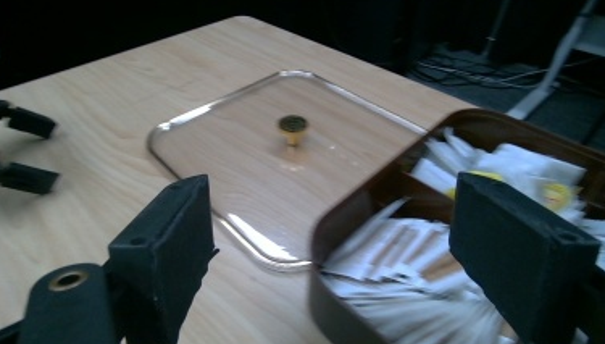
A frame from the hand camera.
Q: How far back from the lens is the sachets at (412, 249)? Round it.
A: 10 in.
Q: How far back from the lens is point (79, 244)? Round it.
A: 11 in.
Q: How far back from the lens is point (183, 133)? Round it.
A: 16 in.
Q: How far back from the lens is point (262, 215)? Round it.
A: 12 in.
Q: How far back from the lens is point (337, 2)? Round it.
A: 63 in.
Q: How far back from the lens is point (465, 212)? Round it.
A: 4 in.
